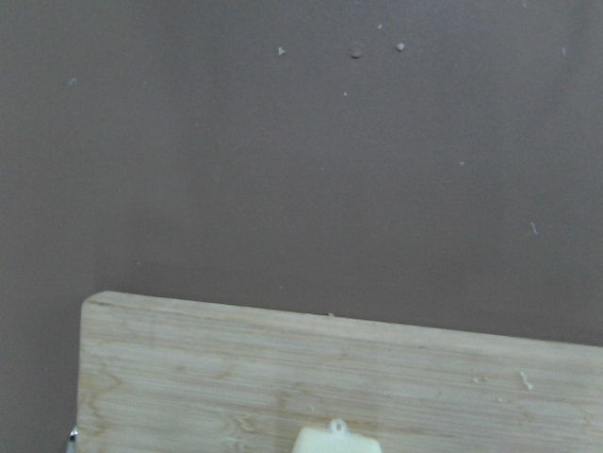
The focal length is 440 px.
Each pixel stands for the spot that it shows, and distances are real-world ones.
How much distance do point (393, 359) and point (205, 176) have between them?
11.1cm

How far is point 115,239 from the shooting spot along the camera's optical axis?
0.200 m

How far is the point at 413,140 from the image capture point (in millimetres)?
186

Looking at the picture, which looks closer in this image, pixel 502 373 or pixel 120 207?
pixel 502 373

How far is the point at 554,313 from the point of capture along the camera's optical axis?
7.32 inches

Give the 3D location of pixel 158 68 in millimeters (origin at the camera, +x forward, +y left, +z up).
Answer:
(193, 64, 69)

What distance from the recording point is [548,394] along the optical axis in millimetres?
168

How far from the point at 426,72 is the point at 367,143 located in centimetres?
3.8

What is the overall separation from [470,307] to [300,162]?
3.81 inches

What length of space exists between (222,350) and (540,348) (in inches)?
4.95

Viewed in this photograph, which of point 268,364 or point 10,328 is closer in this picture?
point 268,364

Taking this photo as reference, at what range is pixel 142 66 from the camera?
0.194 m

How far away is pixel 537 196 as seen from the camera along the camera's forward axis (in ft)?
0.603

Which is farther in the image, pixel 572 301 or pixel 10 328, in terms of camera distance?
pixel 10 328

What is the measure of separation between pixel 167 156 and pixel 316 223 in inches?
2.88

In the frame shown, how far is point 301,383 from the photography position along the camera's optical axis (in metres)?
0.175

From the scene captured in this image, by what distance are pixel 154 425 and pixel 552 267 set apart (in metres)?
0.181

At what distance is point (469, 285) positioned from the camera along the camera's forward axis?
0.188 metres

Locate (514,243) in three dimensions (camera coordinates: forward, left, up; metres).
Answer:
(0.186, -0.090, -0.008)

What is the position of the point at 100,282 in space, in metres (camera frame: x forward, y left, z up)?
(0.201, 0.094, -0.027)

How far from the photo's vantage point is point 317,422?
0.175 meters
